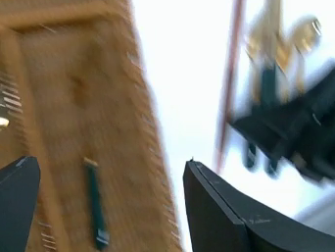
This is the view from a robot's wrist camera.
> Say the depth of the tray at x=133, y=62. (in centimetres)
About 31.8 cm.
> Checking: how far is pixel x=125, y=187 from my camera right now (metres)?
About 0.371 m.
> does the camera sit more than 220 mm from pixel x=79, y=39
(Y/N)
Y.
